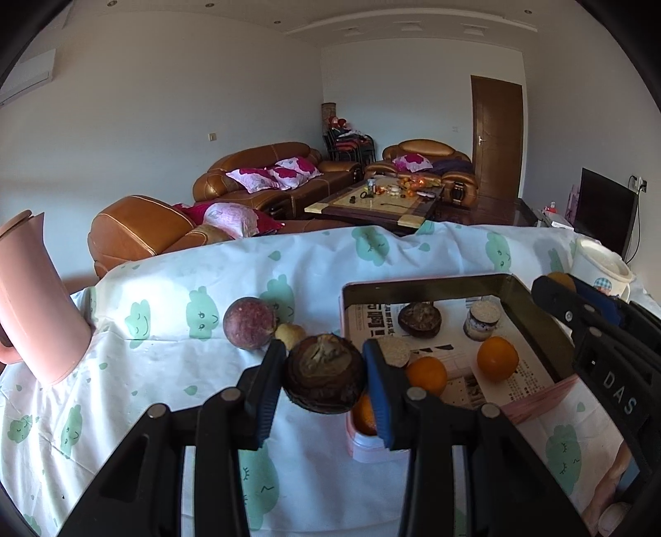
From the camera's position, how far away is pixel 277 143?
2923mm

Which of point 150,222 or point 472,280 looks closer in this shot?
point 472,280

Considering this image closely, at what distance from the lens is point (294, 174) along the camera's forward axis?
2.605 m

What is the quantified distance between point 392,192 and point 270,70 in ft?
8.954

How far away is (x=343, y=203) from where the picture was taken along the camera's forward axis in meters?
1.690

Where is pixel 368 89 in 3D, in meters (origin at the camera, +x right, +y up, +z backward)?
(0.781, 3.304, -3.361)

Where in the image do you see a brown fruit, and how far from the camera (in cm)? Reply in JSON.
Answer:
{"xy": [324, 378], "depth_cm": 9.8}

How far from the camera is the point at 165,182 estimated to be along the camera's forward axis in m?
1.973

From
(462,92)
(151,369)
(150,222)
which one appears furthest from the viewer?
(462,92)

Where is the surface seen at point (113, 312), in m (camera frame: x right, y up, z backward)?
(-0.287, -0.041, -0.256)

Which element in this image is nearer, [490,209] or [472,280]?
[472,280]

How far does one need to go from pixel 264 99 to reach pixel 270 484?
147.02 inches

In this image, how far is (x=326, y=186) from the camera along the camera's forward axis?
8.735ft

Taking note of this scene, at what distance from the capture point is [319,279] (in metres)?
0.270

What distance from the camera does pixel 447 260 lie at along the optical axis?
0.263 metres

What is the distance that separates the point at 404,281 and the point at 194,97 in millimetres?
2937

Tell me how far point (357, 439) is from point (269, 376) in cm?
7.1

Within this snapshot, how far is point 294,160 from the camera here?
2.833 m
